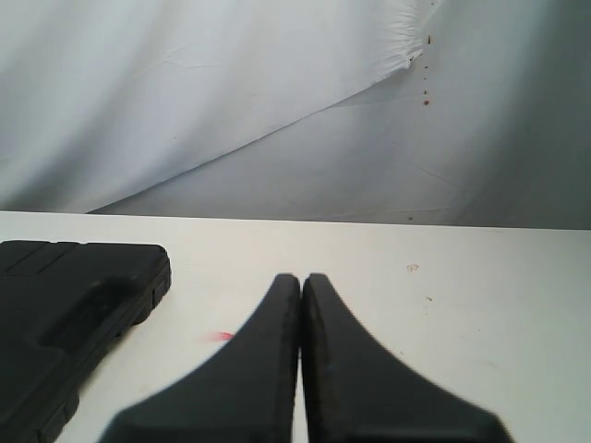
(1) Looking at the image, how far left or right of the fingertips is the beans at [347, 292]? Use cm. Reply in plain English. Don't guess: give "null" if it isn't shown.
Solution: null
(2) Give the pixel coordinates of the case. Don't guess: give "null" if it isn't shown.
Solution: [66, 314]
